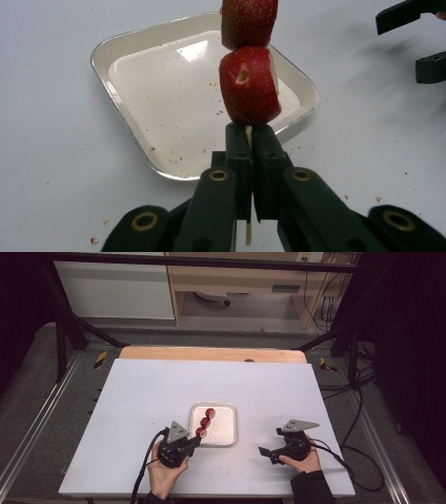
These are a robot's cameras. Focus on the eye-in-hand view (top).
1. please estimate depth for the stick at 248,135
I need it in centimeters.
About 9.3 centimeters
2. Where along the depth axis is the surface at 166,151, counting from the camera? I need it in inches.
About 6.3 inches
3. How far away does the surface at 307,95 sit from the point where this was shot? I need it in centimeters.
About 19.8 centimeters
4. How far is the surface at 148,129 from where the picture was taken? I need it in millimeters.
About 168 millimeters
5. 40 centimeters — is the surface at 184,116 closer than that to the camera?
Yes
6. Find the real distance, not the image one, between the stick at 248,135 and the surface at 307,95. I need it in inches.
About 5.0 inches
